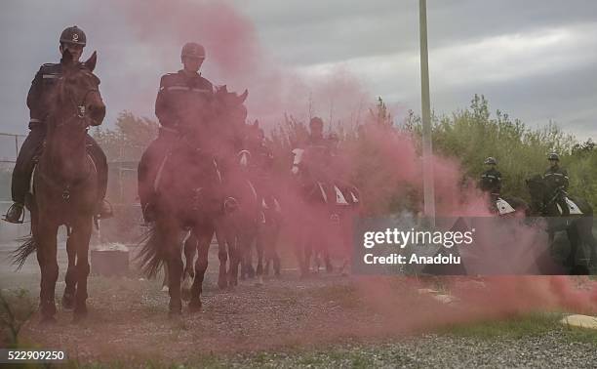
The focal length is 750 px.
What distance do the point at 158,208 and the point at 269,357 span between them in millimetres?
3253

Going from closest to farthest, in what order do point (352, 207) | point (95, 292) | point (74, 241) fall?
point (74, 241) → point (95, 292) → point (352, 207)

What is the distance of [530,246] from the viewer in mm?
15188

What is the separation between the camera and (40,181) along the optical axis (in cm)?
980

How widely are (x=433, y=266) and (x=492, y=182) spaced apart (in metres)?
2.79

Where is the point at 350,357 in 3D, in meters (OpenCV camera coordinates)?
(0.57, 1.89, 8.22)

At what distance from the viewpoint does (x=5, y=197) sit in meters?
17.4

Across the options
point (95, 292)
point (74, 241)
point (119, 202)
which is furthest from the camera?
point (119, 202)

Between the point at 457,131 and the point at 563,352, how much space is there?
10104mm

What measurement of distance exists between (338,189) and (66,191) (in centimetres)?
824

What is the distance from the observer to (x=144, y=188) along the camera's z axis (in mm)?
10586

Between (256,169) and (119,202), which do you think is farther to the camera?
(119,202)

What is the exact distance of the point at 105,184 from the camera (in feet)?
34.9

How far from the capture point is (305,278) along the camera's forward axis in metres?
17.3

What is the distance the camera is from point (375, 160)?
1719 centimetres

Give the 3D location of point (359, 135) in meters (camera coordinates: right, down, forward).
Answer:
(1.38, -1.12, 17.06)

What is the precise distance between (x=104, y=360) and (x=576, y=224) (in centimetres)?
1087

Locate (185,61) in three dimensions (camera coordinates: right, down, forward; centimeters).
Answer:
(-158, -172, 1058)

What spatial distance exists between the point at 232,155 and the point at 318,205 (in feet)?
15.4

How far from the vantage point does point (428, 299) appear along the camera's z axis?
12398 millimetres

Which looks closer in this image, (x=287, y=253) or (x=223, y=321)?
(x=223, y=321)

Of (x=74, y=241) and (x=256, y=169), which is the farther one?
(x=256, y=169)

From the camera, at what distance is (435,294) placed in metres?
12.8
